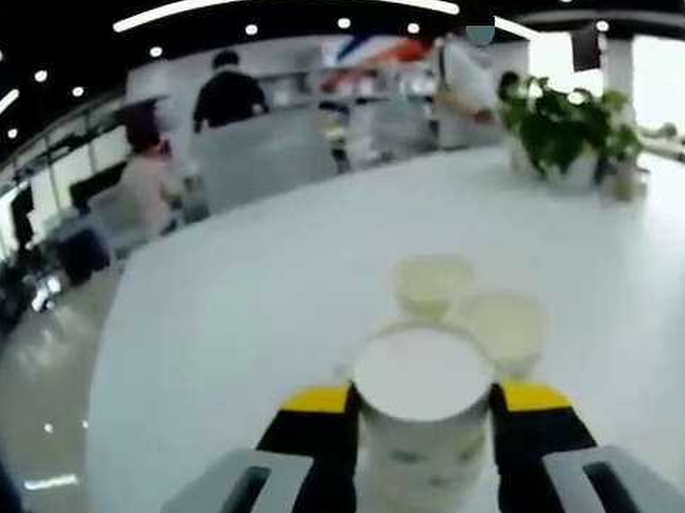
<question>Which is nearest the camera out of the point at x=196, y=427 and the point at x=485, y=106?</question>
<answer>the point at x=196, y=427</answer>
<question>Next: depth of the point at x=624, y=57 minus depth of the point at x=246, y=336. A rough figure will do.</question>
<answer>~2076 mm</answer>
<question>I wonder if the point at x=365, y=313 is further away from the camera than the point at x=462, y=126.</question>
<answer>nope</answer>
<question>How far into the scene is the point at x=179, y=386, counting from the camera? A rough figure will do.</question>
<answer>~283 mm</answer>
